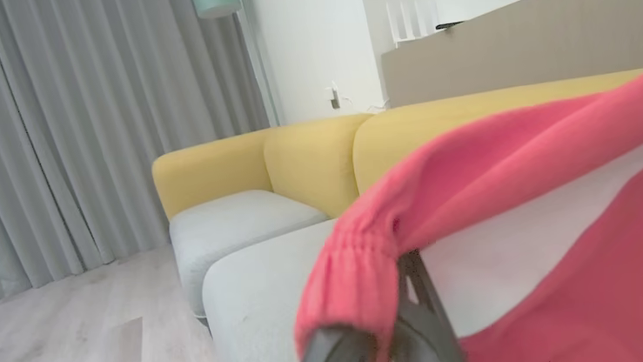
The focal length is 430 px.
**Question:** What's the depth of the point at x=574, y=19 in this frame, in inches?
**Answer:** 37.2 in

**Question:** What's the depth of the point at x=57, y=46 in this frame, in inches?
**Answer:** 120.8 in

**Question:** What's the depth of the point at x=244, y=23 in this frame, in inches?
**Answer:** 131.6 in

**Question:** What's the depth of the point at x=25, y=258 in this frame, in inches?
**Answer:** 119.4 in

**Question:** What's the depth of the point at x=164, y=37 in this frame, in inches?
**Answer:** 129.9 in

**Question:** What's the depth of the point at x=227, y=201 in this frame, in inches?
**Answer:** 91.1 in

